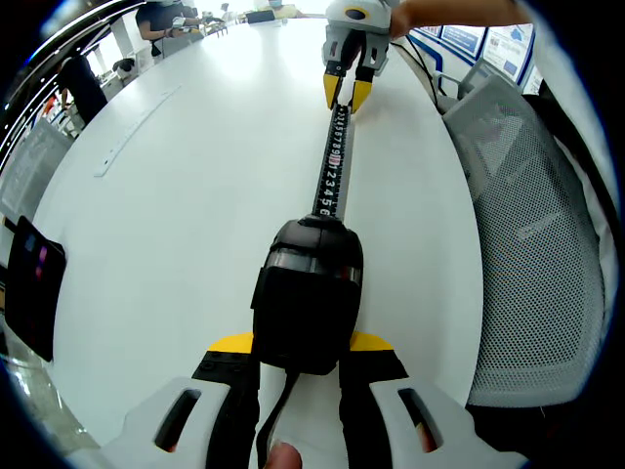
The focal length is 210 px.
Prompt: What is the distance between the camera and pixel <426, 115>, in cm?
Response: 27.4cm from the camera.

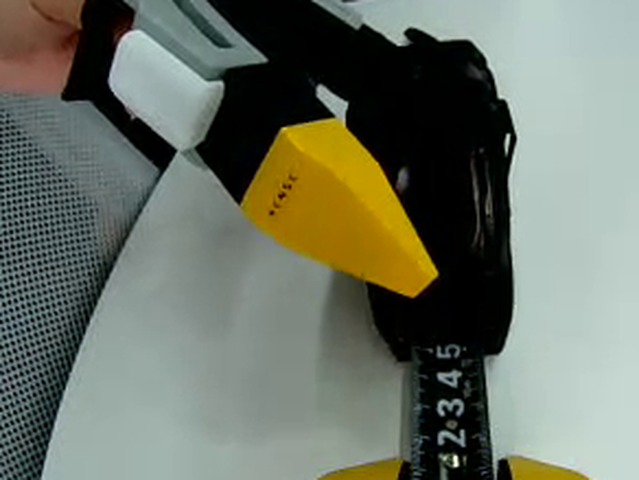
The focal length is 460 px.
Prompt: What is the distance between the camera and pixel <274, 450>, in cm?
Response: 15.5cm from the camera.

